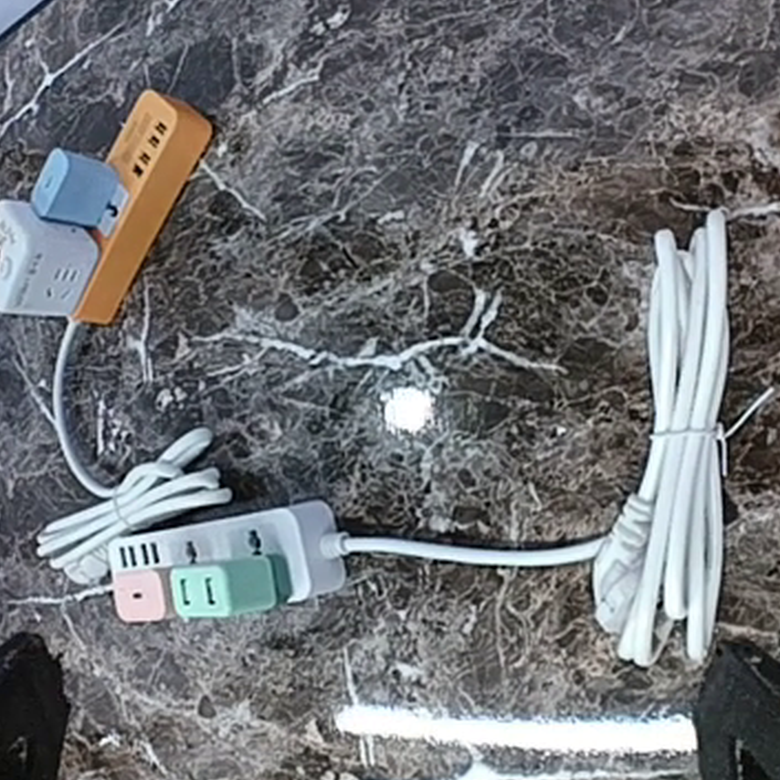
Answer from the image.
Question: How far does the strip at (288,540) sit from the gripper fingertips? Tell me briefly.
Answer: Around 0.283m, I'd say.

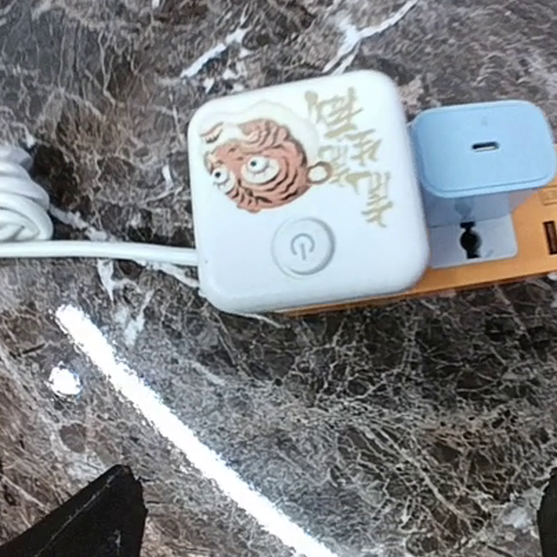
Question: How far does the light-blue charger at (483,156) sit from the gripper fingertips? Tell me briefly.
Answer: Around 0.096m, I'd say.

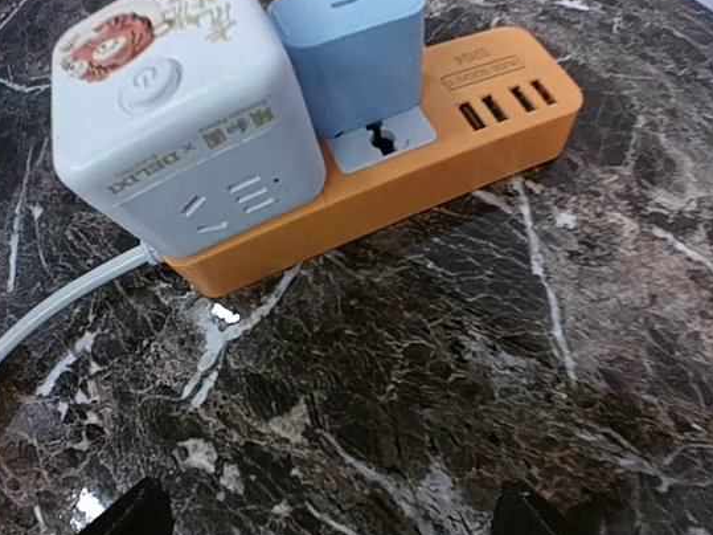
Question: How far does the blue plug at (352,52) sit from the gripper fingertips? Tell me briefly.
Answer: Around 0.114m, I'd say.

